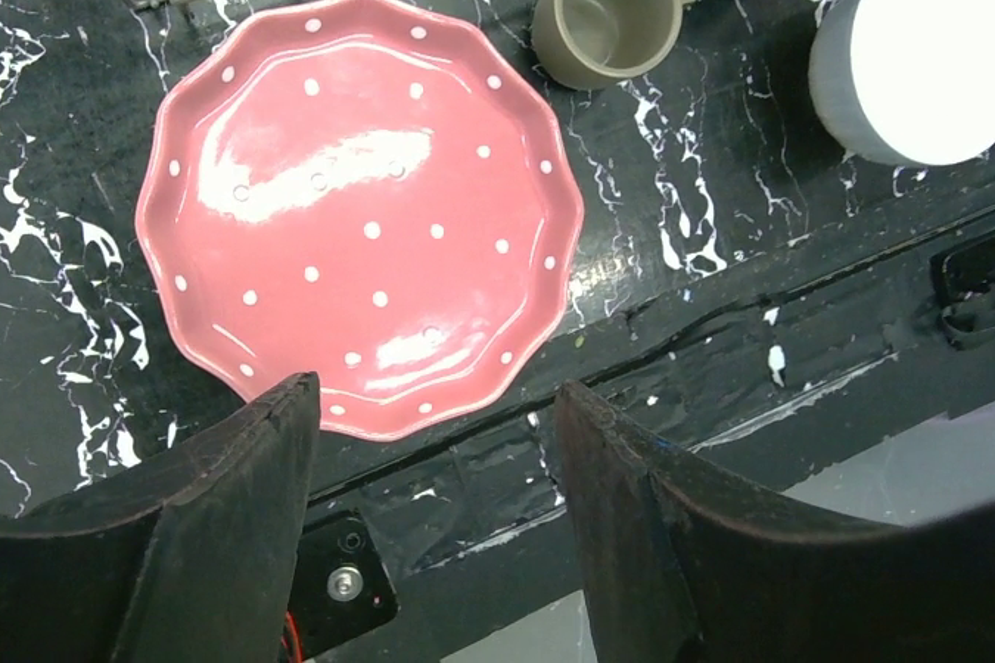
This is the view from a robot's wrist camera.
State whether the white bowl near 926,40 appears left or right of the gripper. right
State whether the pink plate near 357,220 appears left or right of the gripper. left
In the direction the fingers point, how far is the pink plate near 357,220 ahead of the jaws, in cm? 14.0
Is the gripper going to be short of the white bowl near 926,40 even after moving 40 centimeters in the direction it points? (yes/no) no
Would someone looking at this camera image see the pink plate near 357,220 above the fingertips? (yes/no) yes
